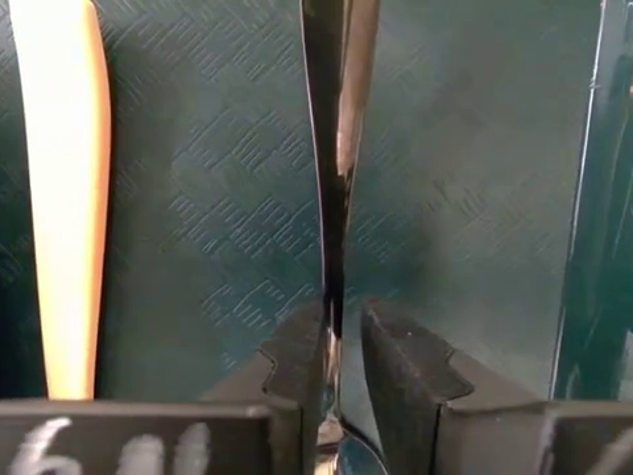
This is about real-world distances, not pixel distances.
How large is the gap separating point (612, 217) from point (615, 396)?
48 mm

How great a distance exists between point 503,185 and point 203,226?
8.1cm

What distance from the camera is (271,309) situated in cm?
12.0

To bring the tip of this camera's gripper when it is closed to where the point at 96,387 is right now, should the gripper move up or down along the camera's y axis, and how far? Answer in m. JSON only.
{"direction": "down", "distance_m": 0.025}

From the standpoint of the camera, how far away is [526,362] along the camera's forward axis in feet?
0.393

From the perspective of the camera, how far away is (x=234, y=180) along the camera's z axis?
0.115m

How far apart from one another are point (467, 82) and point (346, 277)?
0.059m

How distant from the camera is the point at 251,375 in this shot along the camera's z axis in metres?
0.064

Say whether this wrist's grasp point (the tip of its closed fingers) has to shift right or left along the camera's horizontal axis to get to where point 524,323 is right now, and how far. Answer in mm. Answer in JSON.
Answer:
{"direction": "right", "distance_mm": 49}

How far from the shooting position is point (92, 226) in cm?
10.9

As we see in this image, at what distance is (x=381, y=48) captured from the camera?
4.26 inches

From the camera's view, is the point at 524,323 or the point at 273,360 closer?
the point at 273,360

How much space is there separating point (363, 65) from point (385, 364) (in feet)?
0.234

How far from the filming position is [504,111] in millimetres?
110

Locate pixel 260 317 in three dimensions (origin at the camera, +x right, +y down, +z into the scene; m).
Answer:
(-0.016, 0.023, 0.120)

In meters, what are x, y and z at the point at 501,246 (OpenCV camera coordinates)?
(0.049, 0.002, 0.115)

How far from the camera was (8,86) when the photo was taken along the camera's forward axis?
0.113 metres

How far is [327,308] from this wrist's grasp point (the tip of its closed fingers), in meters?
0.010

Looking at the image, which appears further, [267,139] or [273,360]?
[267,139]

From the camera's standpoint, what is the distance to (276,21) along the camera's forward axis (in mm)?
108

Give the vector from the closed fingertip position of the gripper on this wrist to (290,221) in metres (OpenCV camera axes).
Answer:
(-0.015, -0.024, 0.006)

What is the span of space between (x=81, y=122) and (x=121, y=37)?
0.084 ft

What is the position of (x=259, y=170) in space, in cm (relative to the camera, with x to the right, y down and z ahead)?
(-1.5, -1.8, 11.4)

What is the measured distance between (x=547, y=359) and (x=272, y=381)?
0.301 feet
